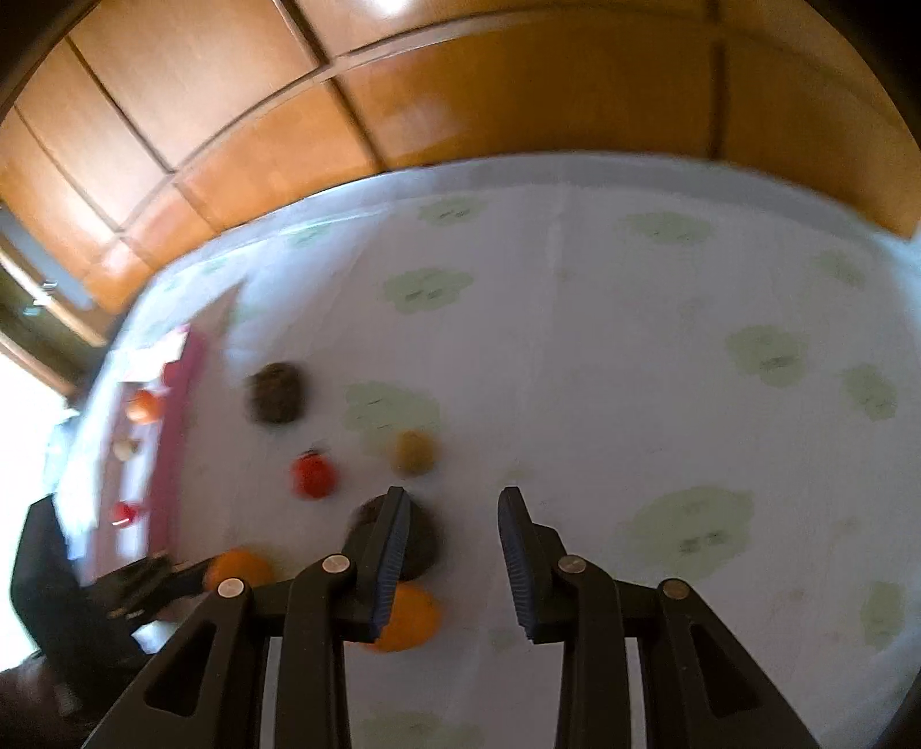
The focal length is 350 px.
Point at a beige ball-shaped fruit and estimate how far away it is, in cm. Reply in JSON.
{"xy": [414, 453], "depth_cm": 17.3}
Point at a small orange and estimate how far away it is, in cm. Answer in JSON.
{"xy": [414, 623], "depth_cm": 12.7}
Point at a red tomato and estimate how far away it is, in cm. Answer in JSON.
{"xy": [315, 474], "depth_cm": 18.2}
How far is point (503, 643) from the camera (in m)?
0.13
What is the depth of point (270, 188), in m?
0.40
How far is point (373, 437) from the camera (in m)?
0.20
